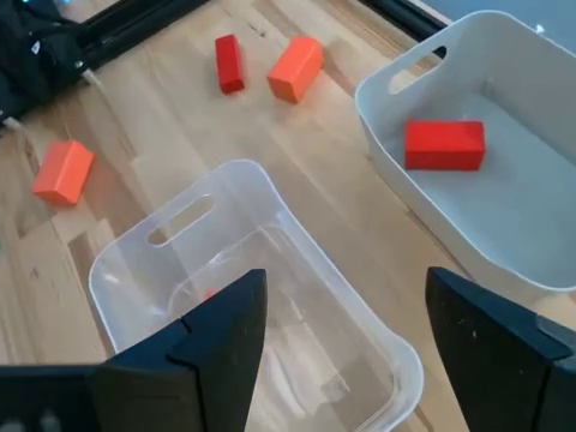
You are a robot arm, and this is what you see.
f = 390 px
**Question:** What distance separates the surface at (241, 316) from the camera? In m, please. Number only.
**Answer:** 0.080

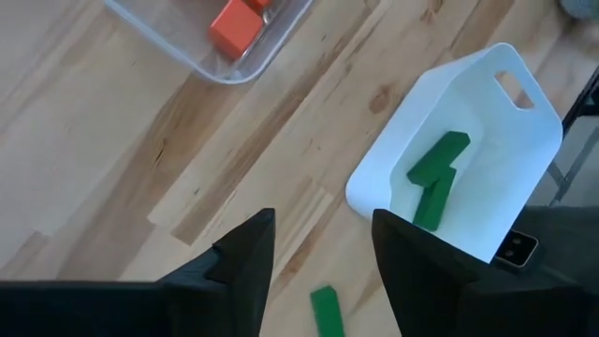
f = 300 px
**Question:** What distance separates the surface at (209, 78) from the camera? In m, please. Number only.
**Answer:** 0.249

